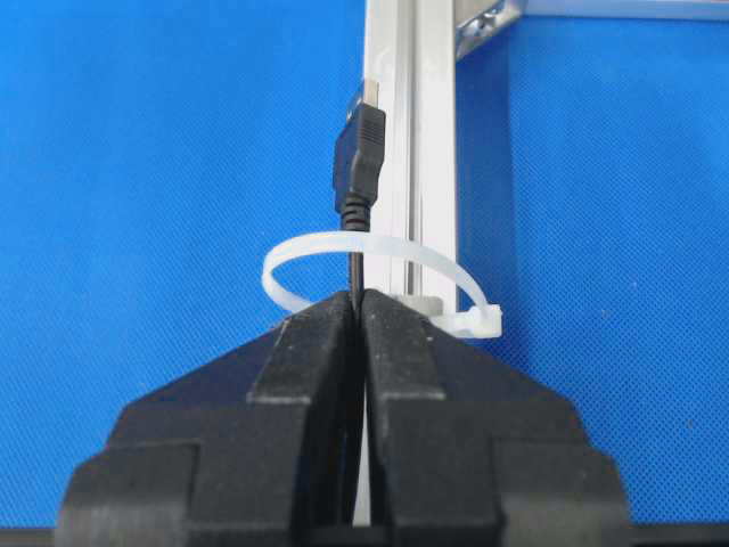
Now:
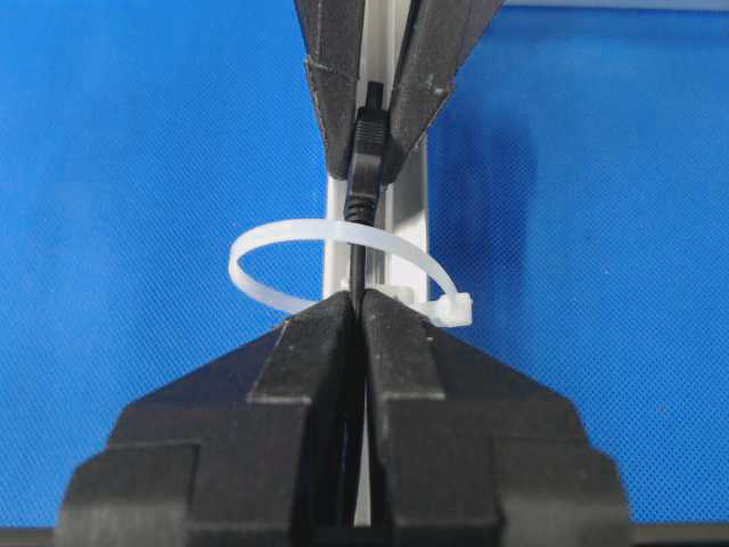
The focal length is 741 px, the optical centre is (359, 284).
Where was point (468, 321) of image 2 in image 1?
[498, 333]
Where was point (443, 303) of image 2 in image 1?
[473, 314]
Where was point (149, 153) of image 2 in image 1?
[179, 161]
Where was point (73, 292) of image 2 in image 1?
[104, 299]
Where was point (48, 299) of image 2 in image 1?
[79, 306]
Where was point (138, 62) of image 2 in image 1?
[167, 71]
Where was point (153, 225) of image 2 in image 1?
[182, 233]
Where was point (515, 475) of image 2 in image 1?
on the gripper
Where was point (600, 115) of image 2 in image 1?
[628, 126]
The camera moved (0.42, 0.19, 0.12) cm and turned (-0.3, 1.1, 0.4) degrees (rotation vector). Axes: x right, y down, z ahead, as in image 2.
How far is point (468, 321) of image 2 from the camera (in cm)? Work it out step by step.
In image 1: (498, 333)
Lens distortion: small
Without the rotation = (498, 333) rotated by (0.3, -1.1, -0.4) degrees = (484, 328)
Disparity in x = 484 - 468 = 16 px
Pixels from centre = 484 - 359 = 125 px
Depth = (focal length * move right - pixels from centre * move ahead) / disparity = (741 * 0.42 - 125 * 0.12) / 16 = (311.22 - 15) / 16 = 296.22 / 16 = 18.5 cm
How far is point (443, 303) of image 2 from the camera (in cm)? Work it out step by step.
In image 1: (473, 314)
Lens distortion: small
Without the rotation = (473, 314) rotated by (0.3, -1.1, -0.4) degrees = (459, 309)
Disparity in x = 459 - 443 = 16 px
Pixels from centre = 459 - 359 = 100 px
Depth = (focal length * move right - pixels from centre * move ahead) / disparity = (741 * 0.42 - 100 * 0.12) / 16 = (311.22 - 12) / 16 = 299.22 / 16 = 18.7 cm
